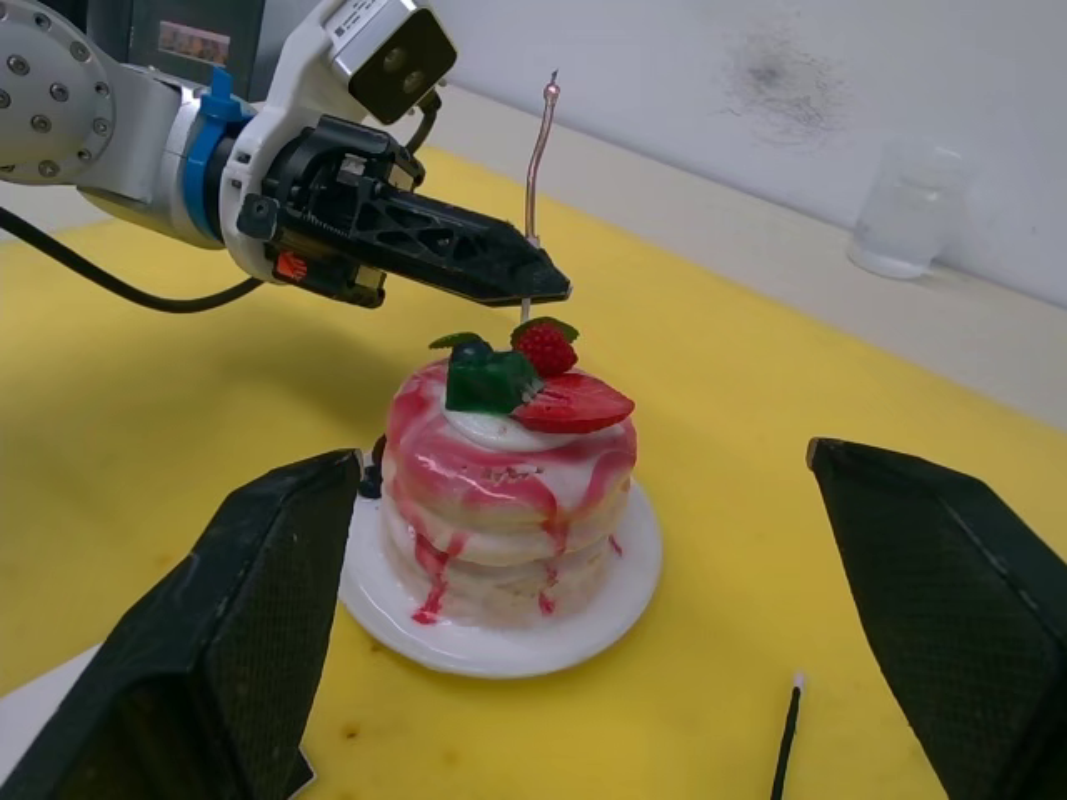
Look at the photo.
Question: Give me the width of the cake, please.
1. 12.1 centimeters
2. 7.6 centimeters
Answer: 2. 7.6 centimeters

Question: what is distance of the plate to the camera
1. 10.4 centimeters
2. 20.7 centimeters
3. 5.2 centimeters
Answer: 2. 20.7 centimeters

